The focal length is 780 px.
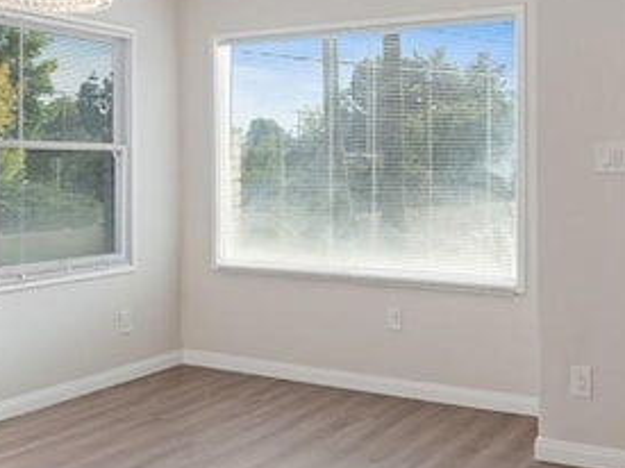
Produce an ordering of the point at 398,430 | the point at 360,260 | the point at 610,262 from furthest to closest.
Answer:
the point at 360,260 > the point at 398,430 > the point at 610,262

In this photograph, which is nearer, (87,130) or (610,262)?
(610,262)

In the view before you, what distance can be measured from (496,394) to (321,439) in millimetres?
1035

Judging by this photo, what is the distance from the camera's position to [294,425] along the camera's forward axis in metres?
4.09

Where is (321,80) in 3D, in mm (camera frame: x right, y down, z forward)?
(64, -958, 4818)

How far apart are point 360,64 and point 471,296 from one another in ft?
5.01

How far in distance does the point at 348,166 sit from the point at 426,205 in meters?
0.56

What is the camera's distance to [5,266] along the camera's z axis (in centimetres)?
438

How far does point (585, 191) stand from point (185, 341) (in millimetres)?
3062

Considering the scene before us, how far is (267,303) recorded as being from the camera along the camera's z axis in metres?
5.06

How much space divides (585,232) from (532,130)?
750 mm

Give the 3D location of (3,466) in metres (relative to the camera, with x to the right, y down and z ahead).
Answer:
(-1.35, 1.02, 3.67)

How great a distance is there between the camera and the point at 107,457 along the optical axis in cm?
374

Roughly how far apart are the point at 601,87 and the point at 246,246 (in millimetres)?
2664

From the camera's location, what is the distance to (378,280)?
4600 millimetres

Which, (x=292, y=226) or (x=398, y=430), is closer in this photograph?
(x=398, y=430)

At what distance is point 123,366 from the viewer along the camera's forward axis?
503cm

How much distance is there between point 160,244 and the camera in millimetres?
5269

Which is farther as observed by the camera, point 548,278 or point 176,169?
point 176,169

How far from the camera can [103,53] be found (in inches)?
191

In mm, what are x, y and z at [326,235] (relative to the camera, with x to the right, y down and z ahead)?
(95, 0, 4869)

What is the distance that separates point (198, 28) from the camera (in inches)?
205

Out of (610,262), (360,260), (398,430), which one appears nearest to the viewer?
(610,262)
